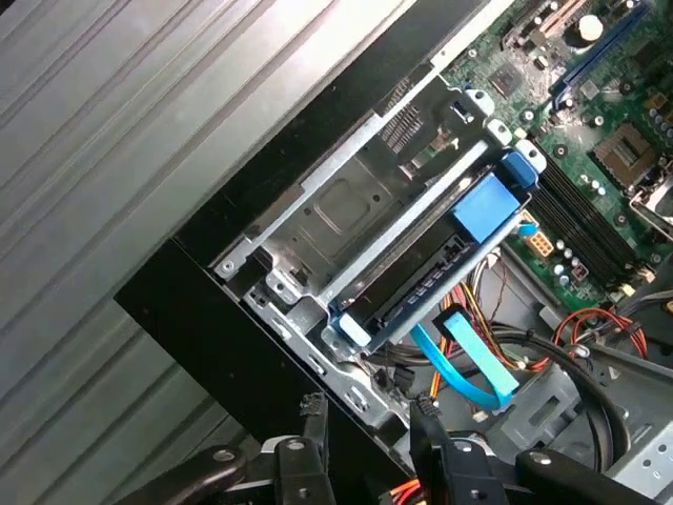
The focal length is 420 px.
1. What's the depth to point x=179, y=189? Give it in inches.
13.4
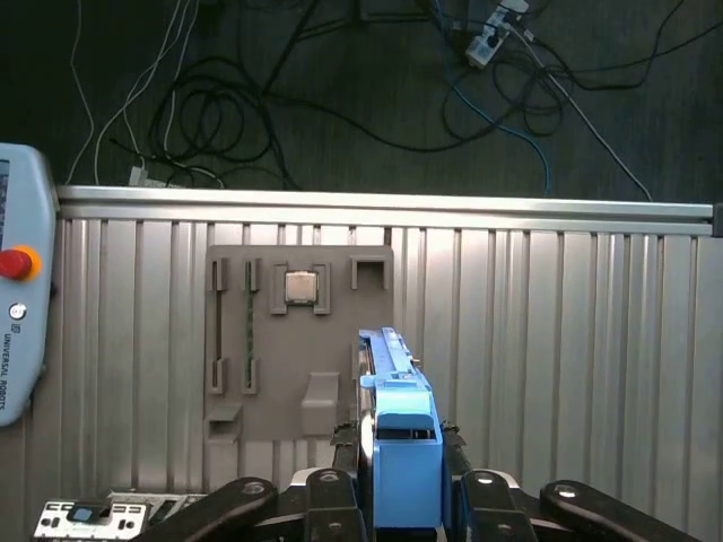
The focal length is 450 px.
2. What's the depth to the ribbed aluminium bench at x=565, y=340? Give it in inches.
20.1
